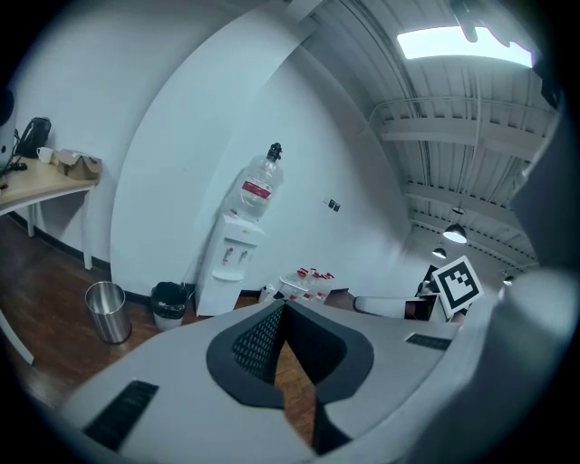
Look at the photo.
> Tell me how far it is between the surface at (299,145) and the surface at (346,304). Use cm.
They're about 279.9cm apart.
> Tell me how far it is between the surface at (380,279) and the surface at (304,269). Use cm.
They're about 443.1cm apart.
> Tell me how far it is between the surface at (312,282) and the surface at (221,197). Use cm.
They're about 136.4cm apart.
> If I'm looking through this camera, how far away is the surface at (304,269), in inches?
That's 65.7in.
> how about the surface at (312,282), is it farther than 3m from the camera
no
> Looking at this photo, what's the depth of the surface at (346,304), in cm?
It's 236.6cm away.
